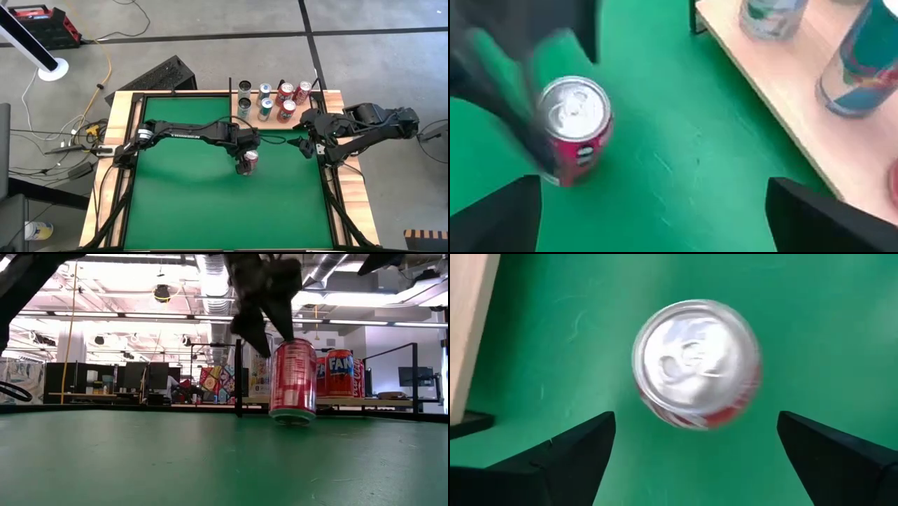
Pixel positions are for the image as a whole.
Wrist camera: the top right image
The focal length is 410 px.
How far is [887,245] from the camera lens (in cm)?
7.4

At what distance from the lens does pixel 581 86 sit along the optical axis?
1.035 feet

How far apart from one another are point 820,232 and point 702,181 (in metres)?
0.323

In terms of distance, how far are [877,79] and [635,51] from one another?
0.254 metres

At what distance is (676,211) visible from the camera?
398 mm

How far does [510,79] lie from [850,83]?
34.4 cm

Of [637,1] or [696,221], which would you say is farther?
[637,1]

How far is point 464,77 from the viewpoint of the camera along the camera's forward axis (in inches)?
8.97

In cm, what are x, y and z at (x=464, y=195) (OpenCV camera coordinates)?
(-22.6, 7.5, 41.1)

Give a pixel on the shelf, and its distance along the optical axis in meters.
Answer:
(800, 135), 0.374 meters

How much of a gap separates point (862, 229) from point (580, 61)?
0.425m

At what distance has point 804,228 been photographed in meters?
0.093

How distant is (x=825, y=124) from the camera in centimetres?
37.6

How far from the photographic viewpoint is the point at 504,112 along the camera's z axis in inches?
10.59

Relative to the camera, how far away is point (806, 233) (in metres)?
0.093

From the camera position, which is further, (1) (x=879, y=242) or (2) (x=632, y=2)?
(2) (x=632, y=2)

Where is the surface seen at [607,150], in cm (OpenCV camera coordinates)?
(-7.1, 2.6, 42.5)

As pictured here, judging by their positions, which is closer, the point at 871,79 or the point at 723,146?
the point at 871,79
